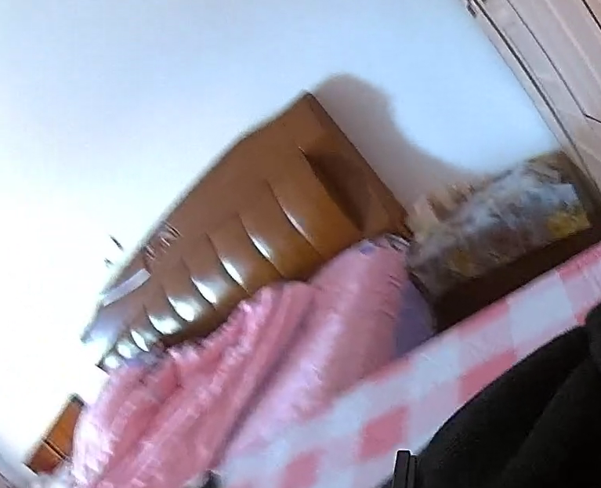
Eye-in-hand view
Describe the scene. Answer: A tilted view of a bedroom shows a bed with a shiny brown padded headboard and rumpled pink bedding. A low piece of furniture with a patterned cover stands beside the bed against a pale wall. A pink and white checked cloth and something black are in the foreground.
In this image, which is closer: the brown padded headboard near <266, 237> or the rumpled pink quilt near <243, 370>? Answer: The rumpled pink quilt
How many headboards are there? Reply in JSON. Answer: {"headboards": 1}
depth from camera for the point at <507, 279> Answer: ~127 cm
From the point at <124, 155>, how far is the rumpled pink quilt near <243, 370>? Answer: ~119 cm
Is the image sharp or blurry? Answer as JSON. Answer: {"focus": "blurry"}
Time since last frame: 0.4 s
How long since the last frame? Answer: It has been 0.4 s since the last frame.
